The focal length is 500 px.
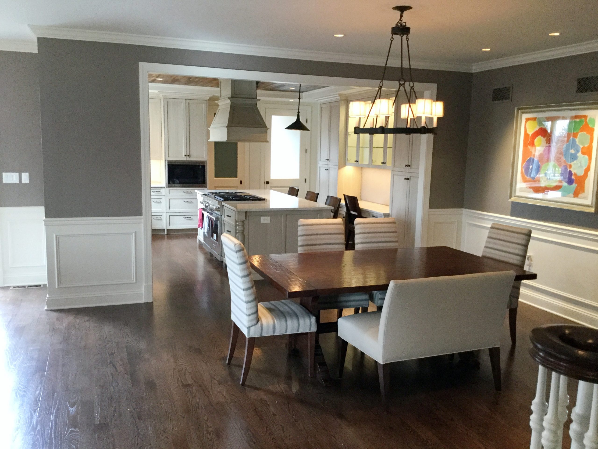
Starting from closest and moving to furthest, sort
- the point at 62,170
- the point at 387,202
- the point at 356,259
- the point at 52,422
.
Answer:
the point at 52,422 → the point at 356,259 → the point at 62,170 → the point at 387,202

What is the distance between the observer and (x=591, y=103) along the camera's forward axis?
4469mm

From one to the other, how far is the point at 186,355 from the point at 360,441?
5.19 feet

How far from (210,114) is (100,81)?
4680 millimetres

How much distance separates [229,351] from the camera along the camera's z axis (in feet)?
11.9

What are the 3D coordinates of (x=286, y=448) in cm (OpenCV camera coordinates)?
(-7, 116, 260)

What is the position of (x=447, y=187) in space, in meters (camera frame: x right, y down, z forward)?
(1.79, -0.45, 6.05)

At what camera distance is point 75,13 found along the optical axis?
12.8 ft

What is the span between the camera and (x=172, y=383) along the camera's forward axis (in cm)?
328

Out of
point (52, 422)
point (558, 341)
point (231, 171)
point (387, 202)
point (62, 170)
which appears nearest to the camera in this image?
point (558, 341)

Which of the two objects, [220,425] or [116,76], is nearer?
[220,425]

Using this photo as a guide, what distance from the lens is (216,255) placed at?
680 cm

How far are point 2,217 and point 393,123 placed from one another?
188 inches

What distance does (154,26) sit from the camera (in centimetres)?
424

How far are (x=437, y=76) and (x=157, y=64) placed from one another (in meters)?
3.12

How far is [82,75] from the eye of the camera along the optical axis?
4539mm

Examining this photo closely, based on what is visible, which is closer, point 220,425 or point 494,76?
point 220,425

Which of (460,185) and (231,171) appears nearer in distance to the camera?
(460,185)

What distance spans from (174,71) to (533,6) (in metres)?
3.15

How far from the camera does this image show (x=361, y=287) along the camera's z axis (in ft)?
10.1

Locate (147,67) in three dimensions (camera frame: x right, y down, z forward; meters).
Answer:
(-1.43, -1.48, 4.73)

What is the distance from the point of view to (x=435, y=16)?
146 inches

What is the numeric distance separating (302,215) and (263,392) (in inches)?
121
